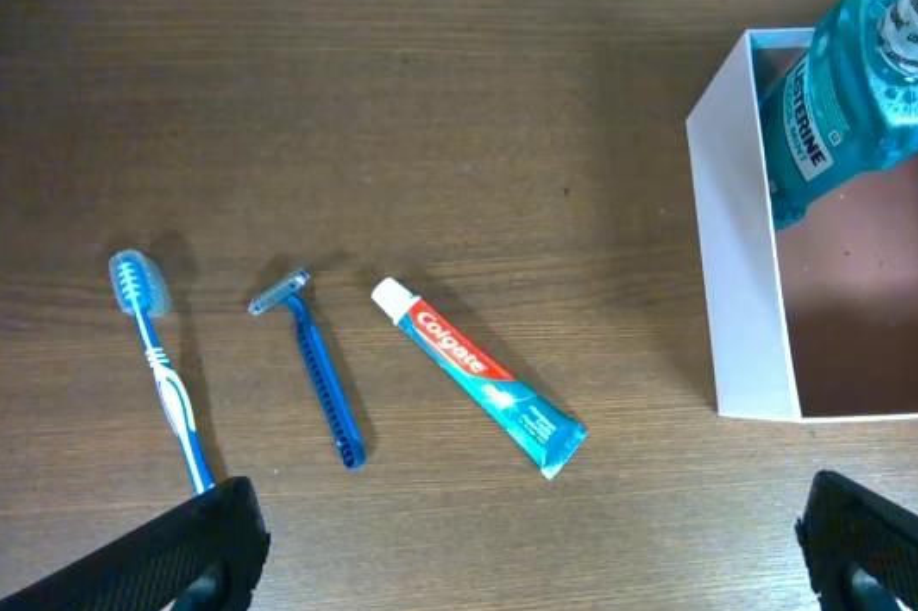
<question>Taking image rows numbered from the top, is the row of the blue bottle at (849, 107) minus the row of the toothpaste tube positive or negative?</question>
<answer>negative</answer>
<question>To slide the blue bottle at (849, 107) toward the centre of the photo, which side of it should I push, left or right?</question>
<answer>right</answer>
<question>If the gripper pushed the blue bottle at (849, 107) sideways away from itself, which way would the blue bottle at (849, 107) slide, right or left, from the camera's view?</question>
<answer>right</answer>
